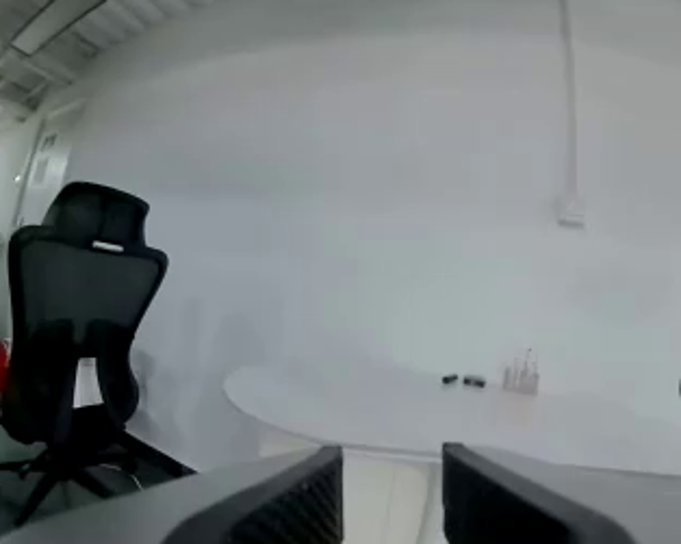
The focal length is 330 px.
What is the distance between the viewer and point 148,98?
5.602 ft

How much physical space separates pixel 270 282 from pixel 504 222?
2.709 feet

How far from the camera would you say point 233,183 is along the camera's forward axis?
1.33 meters

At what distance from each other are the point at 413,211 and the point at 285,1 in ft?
4.50

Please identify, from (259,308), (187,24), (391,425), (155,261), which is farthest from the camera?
(187,24)

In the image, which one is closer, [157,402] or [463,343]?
[463,343]

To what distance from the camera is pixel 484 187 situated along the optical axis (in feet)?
3.14

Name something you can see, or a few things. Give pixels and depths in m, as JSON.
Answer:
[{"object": "pedestal", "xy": [382, 525], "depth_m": 0.561}]

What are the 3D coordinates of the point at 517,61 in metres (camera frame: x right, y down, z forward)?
(0.609, -0.781, 0.971)

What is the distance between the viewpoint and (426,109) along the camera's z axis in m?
1.07

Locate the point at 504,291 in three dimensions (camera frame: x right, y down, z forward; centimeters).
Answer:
(48.4, 5.5, 89.1)

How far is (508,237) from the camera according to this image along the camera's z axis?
0.91 metres

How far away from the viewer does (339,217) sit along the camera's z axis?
1127 mm

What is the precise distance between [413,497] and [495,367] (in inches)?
18.81

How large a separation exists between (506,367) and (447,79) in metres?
1.02

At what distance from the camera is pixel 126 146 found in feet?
5.58

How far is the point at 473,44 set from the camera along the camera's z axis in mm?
1042
